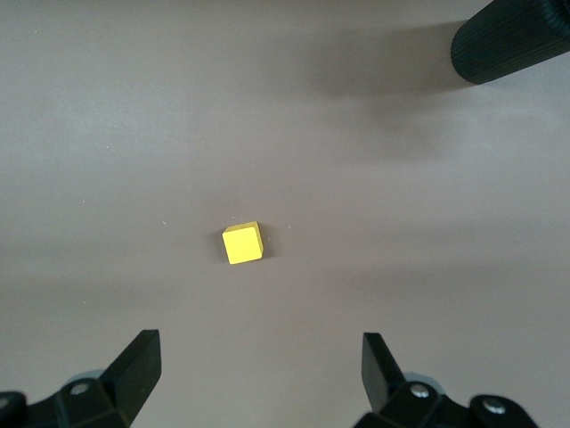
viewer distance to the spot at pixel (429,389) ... 10.4 centimeters
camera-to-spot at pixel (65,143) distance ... 53.0 centimeters
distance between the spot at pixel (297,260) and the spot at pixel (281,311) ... 9.2 centimeters
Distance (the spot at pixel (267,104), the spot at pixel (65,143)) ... 31.9 centimeters
